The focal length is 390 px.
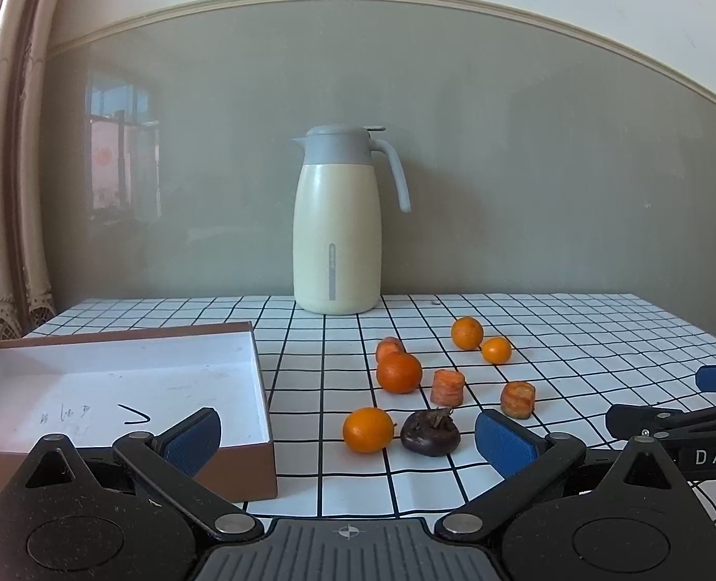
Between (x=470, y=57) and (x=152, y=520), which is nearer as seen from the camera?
(x=152, y=520)

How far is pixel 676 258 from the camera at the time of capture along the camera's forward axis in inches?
28.71

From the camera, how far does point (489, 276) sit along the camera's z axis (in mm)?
705

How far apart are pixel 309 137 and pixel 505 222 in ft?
1.27

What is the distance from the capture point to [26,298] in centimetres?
55.7

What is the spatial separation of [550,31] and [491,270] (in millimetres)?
528

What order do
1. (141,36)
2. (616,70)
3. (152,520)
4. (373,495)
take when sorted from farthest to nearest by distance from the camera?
1. (616,70)
2. (141,36)
3. (373,495)
4. (152,520)

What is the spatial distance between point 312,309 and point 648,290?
782 millimetres

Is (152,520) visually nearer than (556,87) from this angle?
Yes

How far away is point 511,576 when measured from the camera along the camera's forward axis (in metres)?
0.04

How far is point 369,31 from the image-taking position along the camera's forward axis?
0.58 metres

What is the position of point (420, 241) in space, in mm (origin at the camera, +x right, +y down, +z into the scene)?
(110, -87, 681)

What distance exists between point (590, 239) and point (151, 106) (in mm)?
896

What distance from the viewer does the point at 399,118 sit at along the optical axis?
0.63m

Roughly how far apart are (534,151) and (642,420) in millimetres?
631

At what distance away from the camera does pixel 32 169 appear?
52.2cm

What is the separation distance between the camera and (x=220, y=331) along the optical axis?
0.40m

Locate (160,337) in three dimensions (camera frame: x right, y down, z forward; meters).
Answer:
(-0.214, 0.049, 0.380)

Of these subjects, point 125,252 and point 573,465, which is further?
point 125,252

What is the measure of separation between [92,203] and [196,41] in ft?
1.21

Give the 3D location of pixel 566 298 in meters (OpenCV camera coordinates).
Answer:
(0.403, 0.009, 0.675)

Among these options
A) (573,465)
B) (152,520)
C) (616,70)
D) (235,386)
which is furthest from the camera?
(616,70)

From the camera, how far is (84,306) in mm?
591
